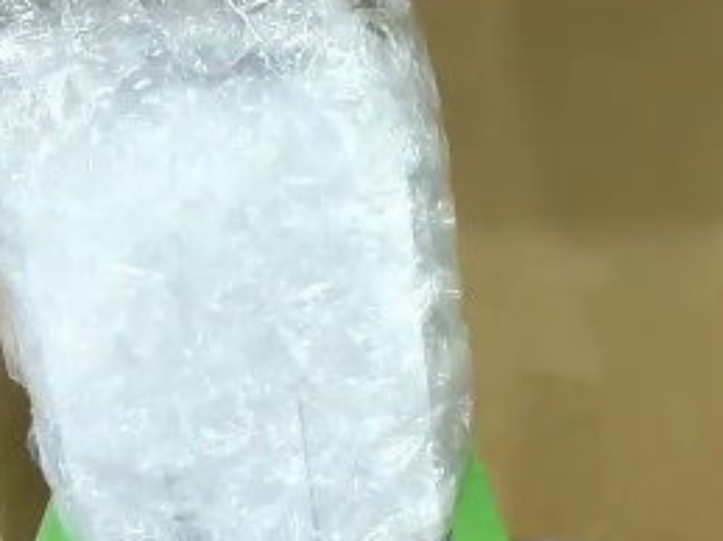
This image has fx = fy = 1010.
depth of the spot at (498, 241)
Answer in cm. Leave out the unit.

21.3

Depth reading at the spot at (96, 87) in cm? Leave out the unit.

10.2

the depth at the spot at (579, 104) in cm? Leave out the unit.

20.0

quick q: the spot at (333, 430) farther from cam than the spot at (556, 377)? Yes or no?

no

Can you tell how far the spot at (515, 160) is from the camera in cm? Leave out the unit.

20.6

